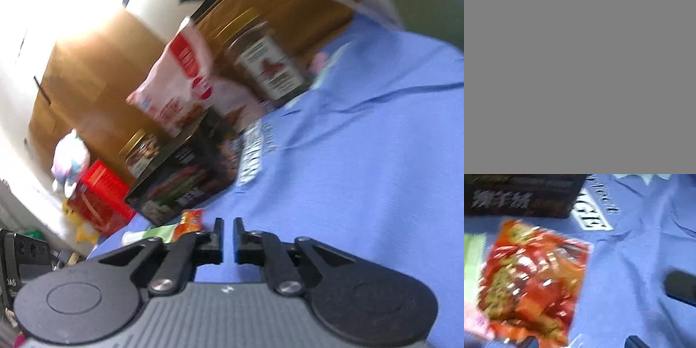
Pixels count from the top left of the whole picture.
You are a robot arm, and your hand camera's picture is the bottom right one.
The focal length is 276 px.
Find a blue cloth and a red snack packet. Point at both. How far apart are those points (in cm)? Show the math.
Blue cloth: pixel (652, 265), depth ≈ 25.2 cm
Red snack packet: pixel (534, 283), depth ≈ 16.9 cm
Gap in the image plane ≈ 9.5 cm
Depth gap = 25.2 − 16.9 = 8.3 cm
Distance = √(gap in the image plane² + depth gap²) = √(9.5² + 8.3²) = 12.6 cm
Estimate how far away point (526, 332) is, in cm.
16.6
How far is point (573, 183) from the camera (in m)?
0.231
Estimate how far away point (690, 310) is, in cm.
24.6
